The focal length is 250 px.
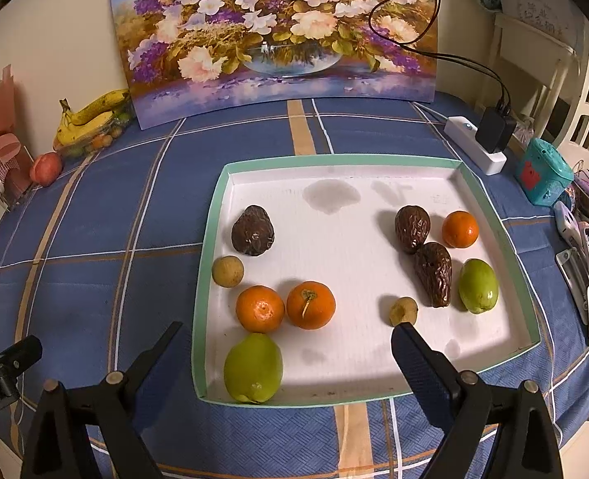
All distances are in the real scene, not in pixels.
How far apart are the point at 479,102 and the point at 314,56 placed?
1.472ft

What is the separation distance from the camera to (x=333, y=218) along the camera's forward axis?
0.829ft

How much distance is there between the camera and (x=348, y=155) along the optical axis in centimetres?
26.7

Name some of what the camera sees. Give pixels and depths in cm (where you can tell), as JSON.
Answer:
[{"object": "teal box", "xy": [543, 172]}, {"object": "power strip", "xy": [474, 146], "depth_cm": 30.3}, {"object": "flower painting", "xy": [274, 32]}]

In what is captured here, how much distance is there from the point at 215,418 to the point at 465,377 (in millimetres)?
175

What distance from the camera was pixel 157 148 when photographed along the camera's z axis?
13.98 inches

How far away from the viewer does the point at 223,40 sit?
0.322 meters

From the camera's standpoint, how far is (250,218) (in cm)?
21.9

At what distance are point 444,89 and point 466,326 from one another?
57.5cm

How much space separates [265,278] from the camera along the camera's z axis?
218 mm

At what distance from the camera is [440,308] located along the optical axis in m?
0.191

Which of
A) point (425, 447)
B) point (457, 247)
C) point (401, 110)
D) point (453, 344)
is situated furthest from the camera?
point (401, 110)

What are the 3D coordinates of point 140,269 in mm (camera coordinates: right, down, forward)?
(-163, 30, 232)

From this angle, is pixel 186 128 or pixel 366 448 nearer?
pixel 366 448

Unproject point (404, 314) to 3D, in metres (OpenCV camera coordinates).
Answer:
(0.084, 0.056, 0.174)

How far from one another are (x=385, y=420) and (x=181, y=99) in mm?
539

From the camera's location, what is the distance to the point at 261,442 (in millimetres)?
141

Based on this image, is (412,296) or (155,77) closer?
(412,296)
